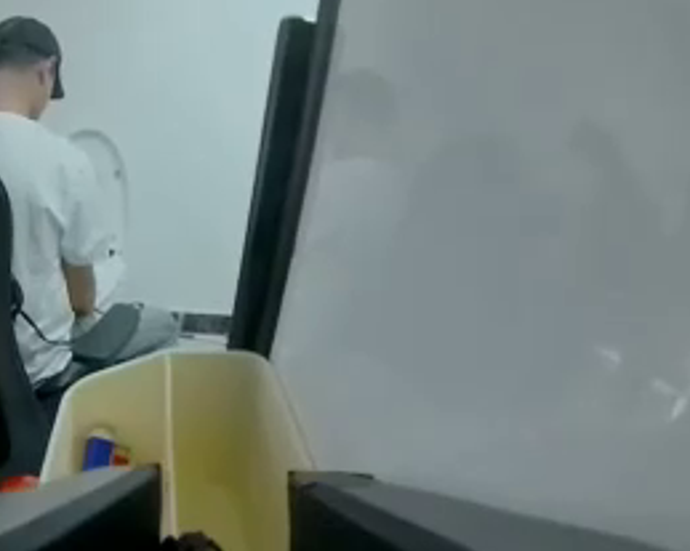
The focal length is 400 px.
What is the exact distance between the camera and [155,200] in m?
1.715

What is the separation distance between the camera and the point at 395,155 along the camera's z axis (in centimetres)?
13.1

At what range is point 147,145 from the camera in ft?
5.302

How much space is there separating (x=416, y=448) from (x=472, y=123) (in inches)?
3.38

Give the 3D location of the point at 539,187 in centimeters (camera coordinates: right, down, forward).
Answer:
(4.1, -1.8, 8.5)

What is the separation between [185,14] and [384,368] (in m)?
1.933

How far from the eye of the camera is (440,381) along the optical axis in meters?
0.106

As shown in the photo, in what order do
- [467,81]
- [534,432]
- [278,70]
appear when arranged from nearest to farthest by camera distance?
[534,432], [467,81], [278,70]

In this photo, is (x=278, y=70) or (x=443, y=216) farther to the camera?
(x=278, y=70)

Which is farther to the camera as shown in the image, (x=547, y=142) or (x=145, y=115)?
(x=145, y=115)

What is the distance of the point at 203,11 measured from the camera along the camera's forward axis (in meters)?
1.524

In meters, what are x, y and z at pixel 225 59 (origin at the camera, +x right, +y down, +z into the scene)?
(-0.501, -0.992, 1.643)

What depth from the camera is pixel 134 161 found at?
160.9 centimetres

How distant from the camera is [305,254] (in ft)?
0.611

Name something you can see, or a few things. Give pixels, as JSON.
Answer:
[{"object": "cream marker holder", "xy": [235, 405]}]

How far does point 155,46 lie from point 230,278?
118.5cm

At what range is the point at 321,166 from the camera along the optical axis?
0.177 metres
